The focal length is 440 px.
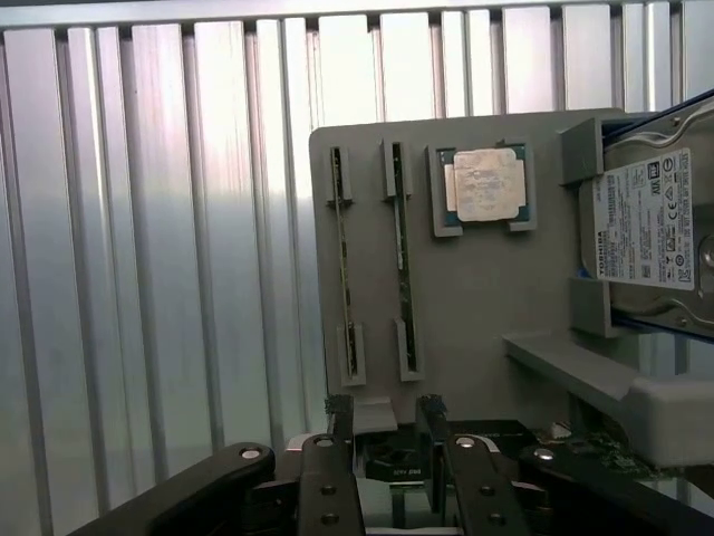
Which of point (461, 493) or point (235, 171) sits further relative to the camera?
point (235, 171)

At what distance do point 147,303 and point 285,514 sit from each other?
0.747 feet

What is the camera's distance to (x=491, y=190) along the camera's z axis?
0.879 feet

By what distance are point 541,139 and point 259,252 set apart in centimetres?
19.7

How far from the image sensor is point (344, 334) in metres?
0.27

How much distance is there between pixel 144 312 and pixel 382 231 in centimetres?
16.4

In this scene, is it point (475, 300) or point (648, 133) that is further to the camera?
point (475, 300)

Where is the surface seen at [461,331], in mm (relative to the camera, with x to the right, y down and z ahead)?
(68, 37, 284)

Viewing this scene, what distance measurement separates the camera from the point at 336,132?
27.9 cm

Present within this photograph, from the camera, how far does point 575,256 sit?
0.28m

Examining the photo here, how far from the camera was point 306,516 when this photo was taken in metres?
0.08

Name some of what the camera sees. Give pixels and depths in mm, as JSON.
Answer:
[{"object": "silver hard drive", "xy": [653, 223], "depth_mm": 211}, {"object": "processor chip", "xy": [483, 185], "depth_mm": 268}]

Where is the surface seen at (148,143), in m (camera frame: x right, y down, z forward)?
(-0.134, -0.084, 0.283)

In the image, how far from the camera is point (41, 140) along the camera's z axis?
0.28 m

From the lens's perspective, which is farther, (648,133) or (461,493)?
(648,133)

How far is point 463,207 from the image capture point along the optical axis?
0.880 ft

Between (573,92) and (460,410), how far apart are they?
22.2 centimetres

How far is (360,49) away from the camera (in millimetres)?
284
